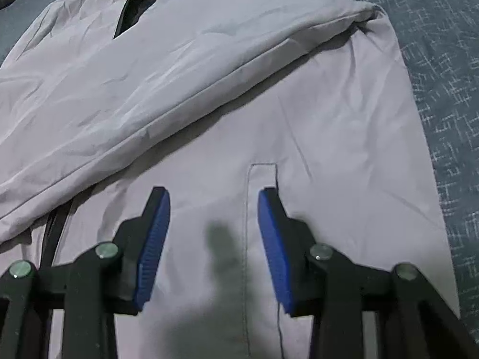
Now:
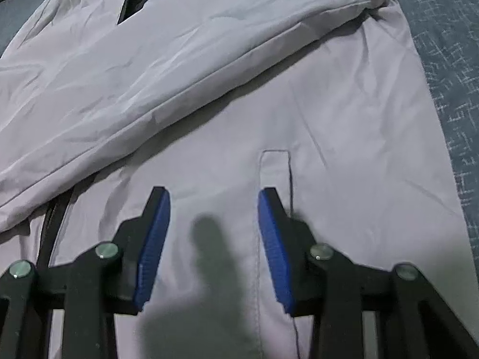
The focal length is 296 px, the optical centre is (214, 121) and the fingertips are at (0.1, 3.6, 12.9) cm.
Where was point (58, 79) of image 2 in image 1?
[57, 91]
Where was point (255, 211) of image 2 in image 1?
[244, 220]
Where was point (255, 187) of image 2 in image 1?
[243, 197]
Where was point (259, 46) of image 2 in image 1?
[250, 62]
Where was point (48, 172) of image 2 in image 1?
[48, 184]
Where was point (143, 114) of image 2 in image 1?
[137, 130]
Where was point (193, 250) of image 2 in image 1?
[186, 257]
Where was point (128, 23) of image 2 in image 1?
[125, 36]
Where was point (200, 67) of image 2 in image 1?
[192, 82]
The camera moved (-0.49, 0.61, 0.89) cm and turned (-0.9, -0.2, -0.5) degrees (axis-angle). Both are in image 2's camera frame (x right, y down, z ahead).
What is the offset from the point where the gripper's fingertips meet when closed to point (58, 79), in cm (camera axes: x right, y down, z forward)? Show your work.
In image 1: (57, 91)
Lens distortion: too large to triangulate
Estimated depth ≈ 25.2 cm
Right of the camera ≈ -14.8 cm
Down from the camera ≈ -4.0 cm
From the fingertips = (right, down, depth) − fingertips = (-14.8, -4.0, 25.2) − (0.1, 3.6, 12.9) = (-14.9, -7.6, 12.3) cm
Between the fingers? no
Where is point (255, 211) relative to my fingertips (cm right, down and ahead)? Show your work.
In image 1: (244, 220)
Lens distortion: too large to triangulate
Estimated depth ≈ 14.3 cm
Right of the camera ≈ 2.1 cm
Down from the camera ≈ 4.5 cm
From the fingertips = (right, down, depth) − fingertips = (2.1, 4.5, 14.3) − (0.1, 3.6, 12.9) = (2.0, 0.9, 1.4) cm
Between the fingers? maybe
